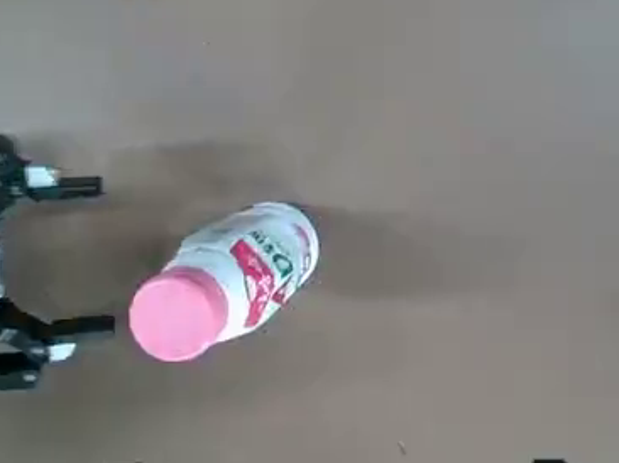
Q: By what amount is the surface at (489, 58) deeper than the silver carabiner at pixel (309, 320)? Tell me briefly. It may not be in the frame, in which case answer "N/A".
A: N/A
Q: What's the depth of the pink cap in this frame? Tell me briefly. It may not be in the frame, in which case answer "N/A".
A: It's about 293 mm away.
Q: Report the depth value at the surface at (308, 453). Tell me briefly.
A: Its depth is about 509 mm.
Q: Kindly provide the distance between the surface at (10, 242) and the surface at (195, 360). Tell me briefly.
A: It's about 168 mm.
